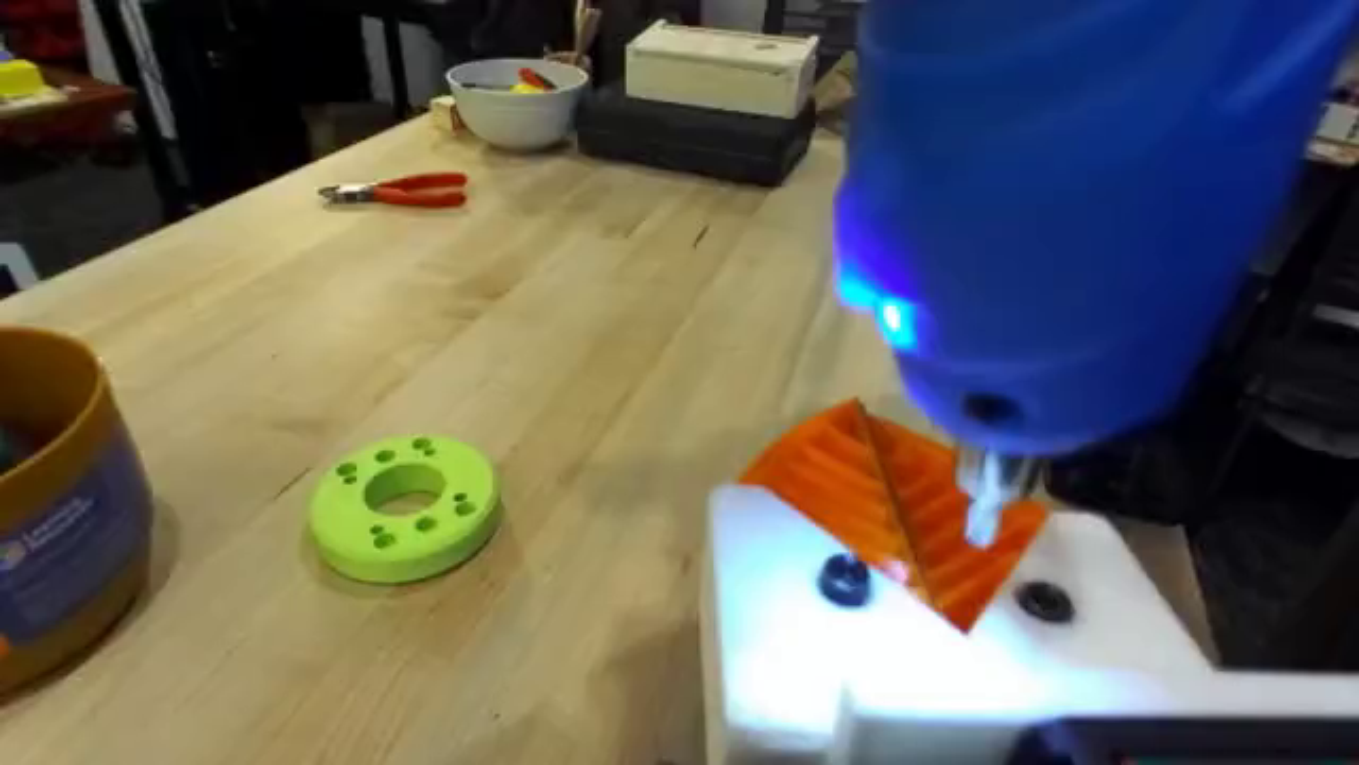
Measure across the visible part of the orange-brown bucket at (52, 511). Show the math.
Real size ~ 13.1 cm
Opposite edges: (76, 341), (76, 657)
Size in pixels = 657 - 341 = 316 px
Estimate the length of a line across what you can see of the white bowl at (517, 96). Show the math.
Real size ~ 12.7 cm
Opposite edges: (455, 104), (576, 104)
Size in pixels = 576 - 455 = 121 px
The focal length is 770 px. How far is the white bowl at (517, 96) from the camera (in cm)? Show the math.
Distance from the camera = focal length * real size / size in pixels = 770 * 12.7 / 121 = 80.8 cm
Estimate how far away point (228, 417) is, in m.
0.450
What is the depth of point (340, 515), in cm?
36.1
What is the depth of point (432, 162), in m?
0.816
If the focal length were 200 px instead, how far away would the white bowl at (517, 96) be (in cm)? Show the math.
Distance from the camera = focal length * real size / size in pixels = 200 * 12.7 / 121 = 21.0 cm
